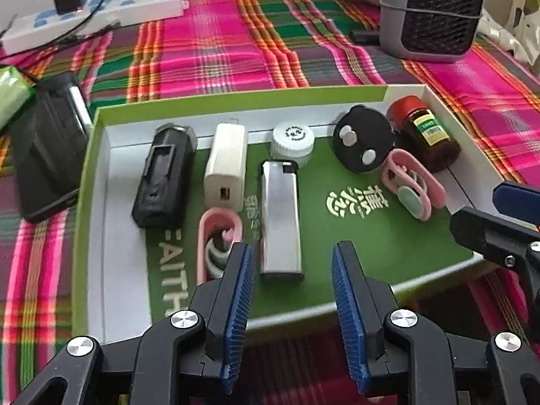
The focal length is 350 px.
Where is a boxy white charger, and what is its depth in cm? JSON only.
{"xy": [225, 165], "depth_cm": 17.7}
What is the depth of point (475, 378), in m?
0.061
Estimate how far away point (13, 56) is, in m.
0.334
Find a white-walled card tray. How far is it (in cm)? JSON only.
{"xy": [95, 208], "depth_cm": 16.8}
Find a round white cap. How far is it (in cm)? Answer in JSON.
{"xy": [293, 143], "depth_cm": 21.5}
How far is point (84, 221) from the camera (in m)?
0.146
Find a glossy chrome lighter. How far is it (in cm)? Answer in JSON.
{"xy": [280, 219], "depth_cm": 18.6}
